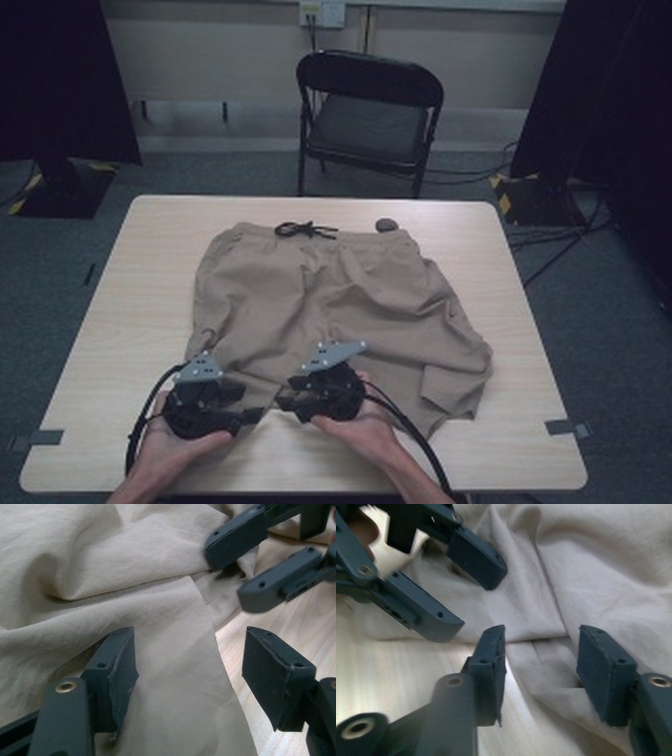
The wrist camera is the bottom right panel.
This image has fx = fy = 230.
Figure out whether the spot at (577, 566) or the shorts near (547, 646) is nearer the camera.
the shorts near (547, 646)
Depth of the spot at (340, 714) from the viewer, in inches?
around 6 in
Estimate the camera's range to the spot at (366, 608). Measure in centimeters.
around 19 cm
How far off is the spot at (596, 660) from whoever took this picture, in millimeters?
around 79 mm
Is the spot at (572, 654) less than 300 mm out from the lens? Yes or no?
yes
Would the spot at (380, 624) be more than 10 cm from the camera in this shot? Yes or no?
yes
